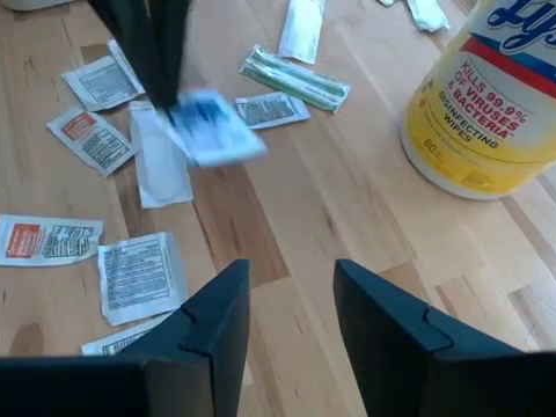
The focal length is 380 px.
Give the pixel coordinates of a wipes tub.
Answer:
[516, 87]

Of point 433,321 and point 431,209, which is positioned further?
point 431,209

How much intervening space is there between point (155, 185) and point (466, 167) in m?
0.21

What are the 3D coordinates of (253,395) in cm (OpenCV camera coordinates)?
(-1.4, 10.4, 20.7)

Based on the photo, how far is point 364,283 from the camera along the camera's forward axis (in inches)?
3.45

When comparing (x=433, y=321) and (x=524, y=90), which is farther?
(x=524, y=90)

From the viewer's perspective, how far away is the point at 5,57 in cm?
27.7

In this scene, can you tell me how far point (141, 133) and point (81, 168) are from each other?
48mm

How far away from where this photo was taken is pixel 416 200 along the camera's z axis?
284mm

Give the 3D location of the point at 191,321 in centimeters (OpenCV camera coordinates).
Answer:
(-1.6, 2.1, 6.8)

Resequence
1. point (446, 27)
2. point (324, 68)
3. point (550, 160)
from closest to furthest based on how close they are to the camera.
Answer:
point (550, 160), point (324, 68), point (446, 27)

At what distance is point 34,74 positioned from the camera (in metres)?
0.27

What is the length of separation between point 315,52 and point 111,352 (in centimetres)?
28.4

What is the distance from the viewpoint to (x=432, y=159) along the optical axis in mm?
274

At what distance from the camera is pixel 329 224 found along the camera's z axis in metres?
0.26

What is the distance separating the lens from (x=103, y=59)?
291 millimetres

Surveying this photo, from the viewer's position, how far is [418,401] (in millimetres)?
62

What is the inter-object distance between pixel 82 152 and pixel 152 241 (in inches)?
3.28
